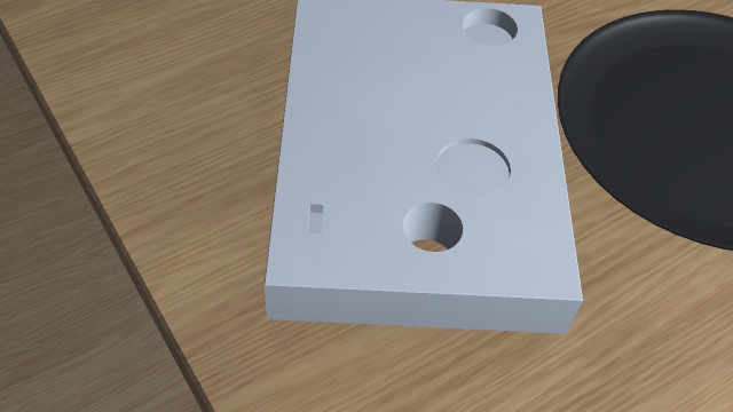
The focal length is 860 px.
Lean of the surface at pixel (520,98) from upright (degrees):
90°
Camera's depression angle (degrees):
53°
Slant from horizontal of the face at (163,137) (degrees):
0°
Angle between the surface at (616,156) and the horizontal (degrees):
0°
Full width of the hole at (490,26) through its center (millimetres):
30 mm
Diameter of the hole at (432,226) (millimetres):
28 mm
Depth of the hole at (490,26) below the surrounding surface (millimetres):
11 mm
